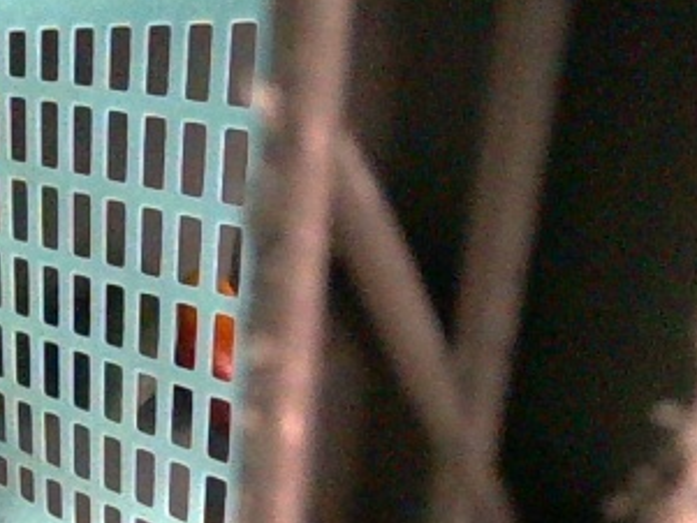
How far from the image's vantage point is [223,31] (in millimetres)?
247

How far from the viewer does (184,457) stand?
0.287m

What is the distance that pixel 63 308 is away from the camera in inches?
12.11

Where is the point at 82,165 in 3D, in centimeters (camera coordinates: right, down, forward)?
(-8.4, -3.0, 28.9)

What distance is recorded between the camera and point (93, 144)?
0.934ft

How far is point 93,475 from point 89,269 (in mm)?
76

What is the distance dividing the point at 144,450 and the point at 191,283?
0.064m

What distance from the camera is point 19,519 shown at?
33.8cm

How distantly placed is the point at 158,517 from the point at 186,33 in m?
0.154

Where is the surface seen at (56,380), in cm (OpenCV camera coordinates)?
(-10.3, 4.2, 31.7)

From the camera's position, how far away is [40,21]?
28.5 centimetres

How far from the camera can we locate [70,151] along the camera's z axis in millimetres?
290

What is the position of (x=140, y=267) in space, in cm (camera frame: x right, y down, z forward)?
(-6.5, 0.2, 28.3)

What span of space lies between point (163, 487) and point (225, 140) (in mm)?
117

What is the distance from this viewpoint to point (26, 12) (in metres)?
0.287

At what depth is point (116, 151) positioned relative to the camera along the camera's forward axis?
28.0 centimetres
